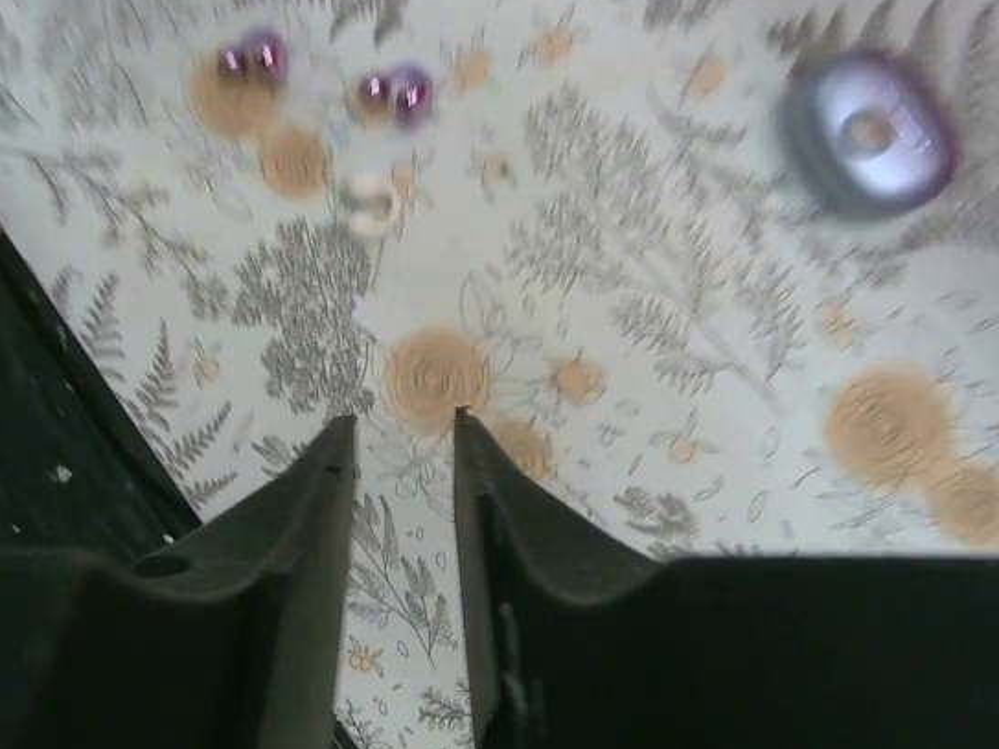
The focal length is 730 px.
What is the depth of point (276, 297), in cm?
29.2
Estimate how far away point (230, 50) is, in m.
0.30
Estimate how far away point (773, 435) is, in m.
0.27
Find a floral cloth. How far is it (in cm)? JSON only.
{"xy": [734, 372], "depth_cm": 27.7}
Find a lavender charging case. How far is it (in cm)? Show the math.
Pixel: (865, 129)
Opposite edges: (821, 65), (914, 209)
Apparent span = √((914 − 821)² + (209 − 65)²) = 171 px
Actual span ≈ 6.2 cm
Distance from the camera = focal length × actual span / apparent span = 730 × 6.2 / 171 = 26.5 cm
